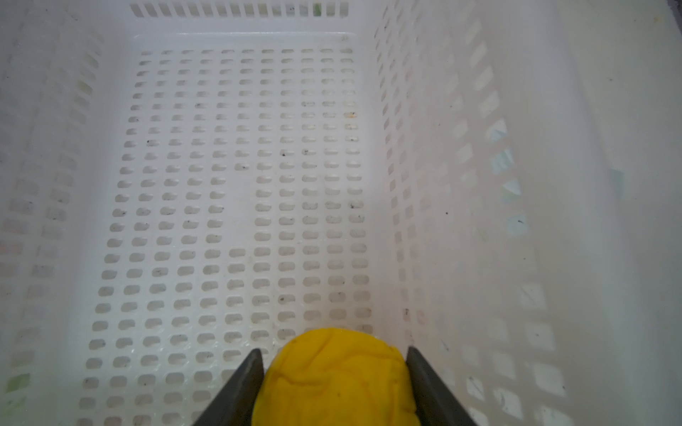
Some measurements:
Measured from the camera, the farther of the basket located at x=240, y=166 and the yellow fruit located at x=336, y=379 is the basket.
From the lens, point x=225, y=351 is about 14.4cm away.
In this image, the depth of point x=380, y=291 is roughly 15.0cm.
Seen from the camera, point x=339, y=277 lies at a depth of 15.2cm.
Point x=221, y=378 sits 14.1cm from the camera.
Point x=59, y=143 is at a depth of 15.2cm.
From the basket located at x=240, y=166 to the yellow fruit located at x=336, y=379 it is 14.3cm.
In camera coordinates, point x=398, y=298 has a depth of 14.6cm.
